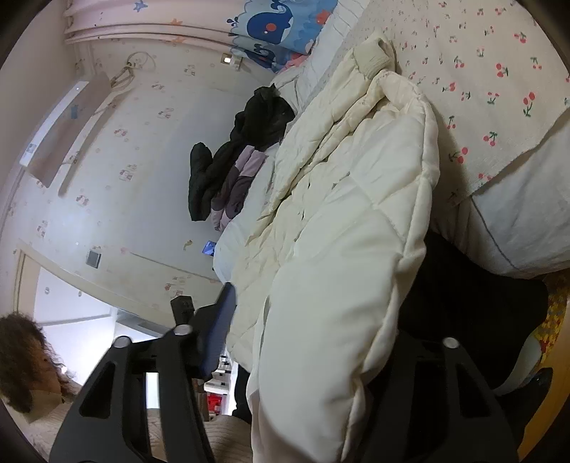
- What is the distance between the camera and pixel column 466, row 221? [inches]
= 5.5
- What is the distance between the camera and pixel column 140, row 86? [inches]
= 46.2
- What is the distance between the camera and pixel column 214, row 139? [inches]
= 51.7
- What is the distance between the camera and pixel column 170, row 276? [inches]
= 40.7
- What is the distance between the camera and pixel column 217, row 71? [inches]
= 49.1
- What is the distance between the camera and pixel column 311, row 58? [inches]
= 31.1
